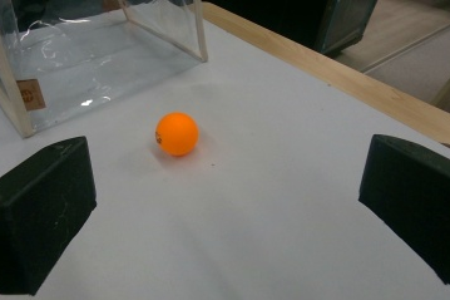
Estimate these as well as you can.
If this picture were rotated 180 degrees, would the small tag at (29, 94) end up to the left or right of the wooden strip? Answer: Right
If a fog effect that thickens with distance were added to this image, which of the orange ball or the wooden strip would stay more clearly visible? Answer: The orange ball
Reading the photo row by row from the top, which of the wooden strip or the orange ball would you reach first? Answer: The wooden strip
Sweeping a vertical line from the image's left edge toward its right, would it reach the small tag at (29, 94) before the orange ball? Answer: Yes
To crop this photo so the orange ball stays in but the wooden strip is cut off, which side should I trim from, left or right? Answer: Right
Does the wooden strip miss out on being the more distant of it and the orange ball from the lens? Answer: No
